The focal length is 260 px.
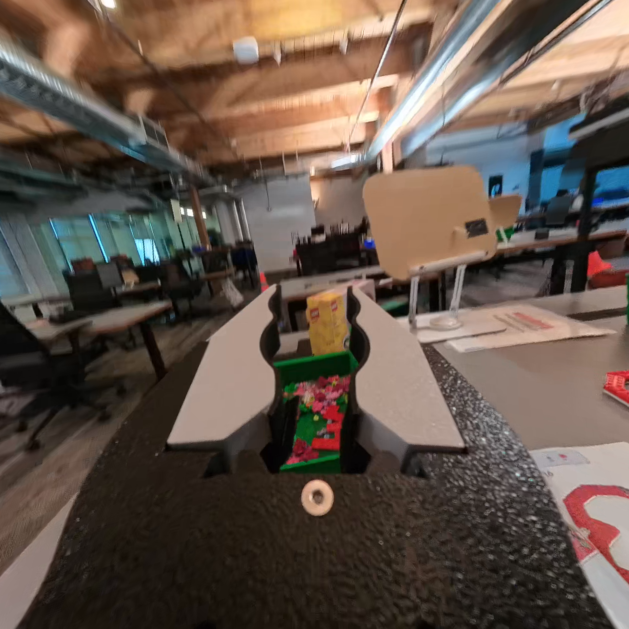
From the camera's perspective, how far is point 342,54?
12.286 feet

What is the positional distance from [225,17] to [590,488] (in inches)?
164.39

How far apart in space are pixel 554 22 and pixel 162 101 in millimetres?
4664

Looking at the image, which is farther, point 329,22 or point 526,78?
point 526,78

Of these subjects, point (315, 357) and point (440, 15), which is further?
point (440, 15)

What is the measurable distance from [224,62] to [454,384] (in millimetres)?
5054

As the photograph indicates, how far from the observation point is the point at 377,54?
3.753 meters

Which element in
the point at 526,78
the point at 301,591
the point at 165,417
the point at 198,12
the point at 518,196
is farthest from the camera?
the point at 526,78

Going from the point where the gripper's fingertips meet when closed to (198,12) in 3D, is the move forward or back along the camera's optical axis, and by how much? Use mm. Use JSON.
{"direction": "forward", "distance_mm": 2513}

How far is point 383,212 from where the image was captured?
0.569 m

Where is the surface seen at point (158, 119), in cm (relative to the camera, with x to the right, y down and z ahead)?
(-240.1, -300.0, 405.1)

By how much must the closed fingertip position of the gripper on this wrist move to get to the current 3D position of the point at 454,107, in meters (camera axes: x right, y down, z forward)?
(2.036, -2.997, 3.684)

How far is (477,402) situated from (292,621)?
63 millimetres

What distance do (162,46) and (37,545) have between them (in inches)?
162.40

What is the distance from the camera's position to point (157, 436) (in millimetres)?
64

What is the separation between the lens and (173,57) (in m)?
2.779

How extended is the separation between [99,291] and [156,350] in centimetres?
165.5

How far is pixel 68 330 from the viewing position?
6.315ft

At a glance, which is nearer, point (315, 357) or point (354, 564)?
point (354, 564)

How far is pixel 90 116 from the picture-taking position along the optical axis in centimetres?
282.2

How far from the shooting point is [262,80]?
385.5 cm

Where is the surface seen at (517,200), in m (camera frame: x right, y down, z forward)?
(1.365, -0.768, 1.775)

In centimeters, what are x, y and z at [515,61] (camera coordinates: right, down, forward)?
(217.8, -274.3, 286.4)

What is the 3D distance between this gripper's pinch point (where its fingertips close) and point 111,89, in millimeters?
5617

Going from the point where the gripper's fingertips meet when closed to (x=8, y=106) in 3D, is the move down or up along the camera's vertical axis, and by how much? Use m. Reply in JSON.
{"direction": "up", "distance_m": 2.933}

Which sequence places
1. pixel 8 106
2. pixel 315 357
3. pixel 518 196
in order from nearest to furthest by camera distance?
pixel 315 357 < pixel 518 196 < pixel 8 106

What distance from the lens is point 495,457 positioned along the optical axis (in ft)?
0.197
